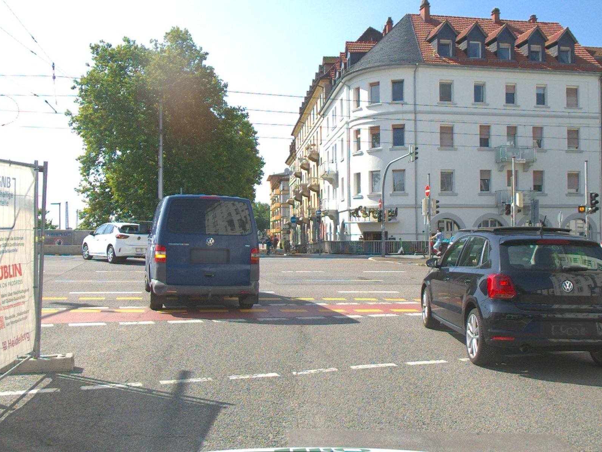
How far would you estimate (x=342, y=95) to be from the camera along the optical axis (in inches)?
2133

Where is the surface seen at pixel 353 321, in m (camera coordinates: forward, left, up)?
(9.75, -0.85, -1.45)

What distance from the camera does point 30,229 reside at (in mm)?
5776

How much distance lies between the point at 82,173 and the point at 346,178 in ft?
71.8

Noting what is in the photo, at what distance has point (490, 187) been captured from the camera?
1944 inches

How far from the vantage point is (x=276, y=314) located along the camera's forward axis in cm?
1022

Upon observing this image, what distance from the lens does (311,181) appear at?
79127 millimetres

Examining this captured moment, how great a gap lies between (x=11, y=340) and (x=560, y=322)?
5.19 metres

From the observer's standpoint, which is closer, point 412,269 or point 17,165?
point 17,165

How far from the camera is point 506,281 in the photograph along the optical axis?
6.22 m

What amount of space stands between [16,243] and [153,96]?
4266cm

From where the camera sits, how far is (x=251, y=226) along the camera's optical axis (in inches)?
395

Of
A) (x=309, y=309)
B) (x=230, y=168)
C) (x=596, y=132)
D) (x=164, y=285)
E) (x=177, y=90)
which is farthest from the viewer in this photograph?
(x=596, y=132)

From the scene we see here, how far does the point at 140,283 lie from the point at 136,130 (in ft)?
95.9

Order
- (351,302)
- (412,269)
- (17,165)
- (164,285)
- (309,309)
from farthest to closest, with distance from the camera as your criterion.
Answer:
(412,269) > (351,302) > (309,309) > (164,285) > (17,165)

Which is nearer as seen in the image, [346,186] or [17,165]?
[17,165]

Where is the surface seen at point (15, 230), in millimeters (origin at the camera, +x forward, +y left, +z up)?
(5544, 2621, -40)

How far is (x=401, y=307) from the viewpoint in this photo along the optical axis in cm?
1176

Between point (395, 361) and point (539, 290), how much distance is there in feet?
5.97

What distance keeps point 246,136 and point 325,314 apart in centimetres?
4765

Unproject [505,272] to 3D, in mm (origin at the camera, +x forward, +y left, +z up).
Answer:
(6350, -2125, -456)

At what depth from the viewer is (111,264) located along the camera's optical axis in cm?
2180

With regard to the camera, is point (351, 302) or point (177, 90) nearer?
point (351, 302)
